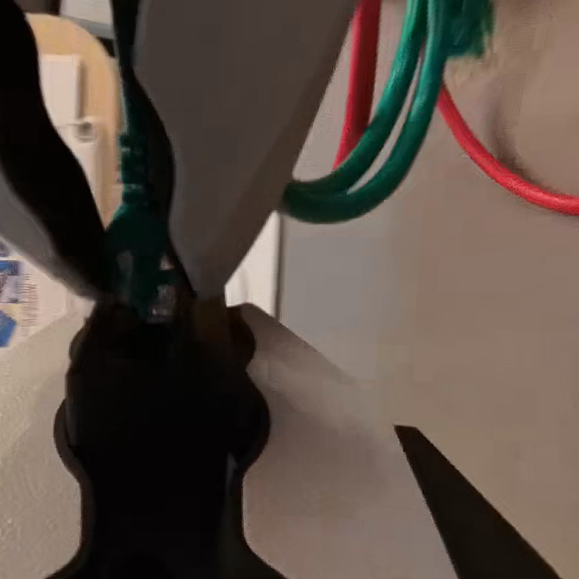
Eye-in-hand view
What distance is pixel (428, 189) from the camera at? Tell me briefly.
The estimated depth of pixel (428, 189) from the camera is 30.5 cm.
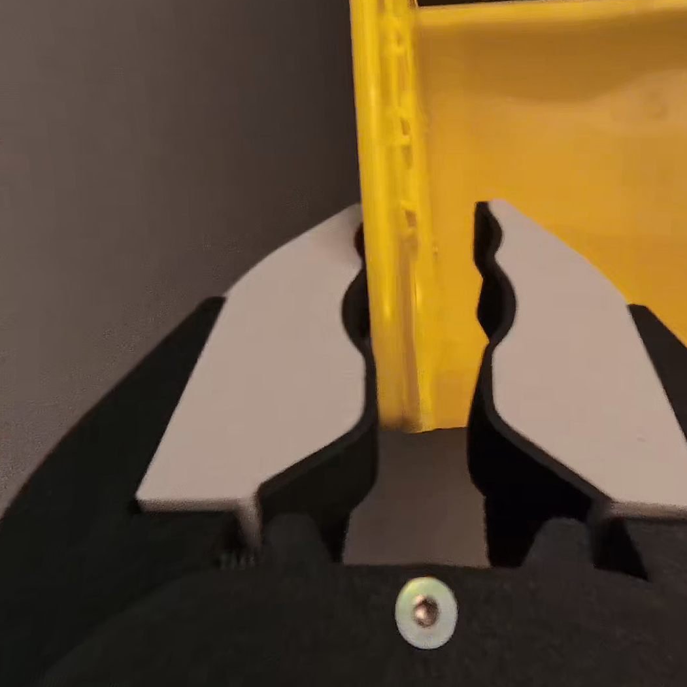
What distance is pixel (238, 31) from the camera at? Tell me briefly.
The estimated depth of pixel (238, 31) from the camera is 20.6 cm.
